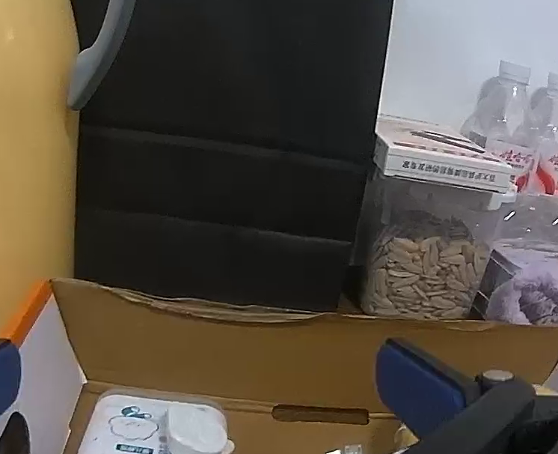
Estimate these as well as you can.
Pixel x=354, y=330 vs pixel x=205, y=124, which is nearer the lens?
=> pixel x=354, y=330
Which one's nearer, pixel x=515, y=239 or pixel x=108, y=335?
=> pixel x=108, y=335
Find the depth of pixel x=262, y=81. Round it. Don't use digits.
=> thirty-nine centimetres
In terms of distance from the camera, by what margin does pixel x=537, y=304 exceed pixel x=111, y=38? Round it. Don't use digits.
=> thirteen centimetres
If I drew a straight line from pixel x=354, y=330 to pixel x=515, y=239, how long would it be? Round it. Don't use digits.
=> twenty-nine centimetres
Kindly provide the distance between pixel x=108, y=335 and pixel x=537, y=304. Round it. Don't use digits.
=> thirty centimetres
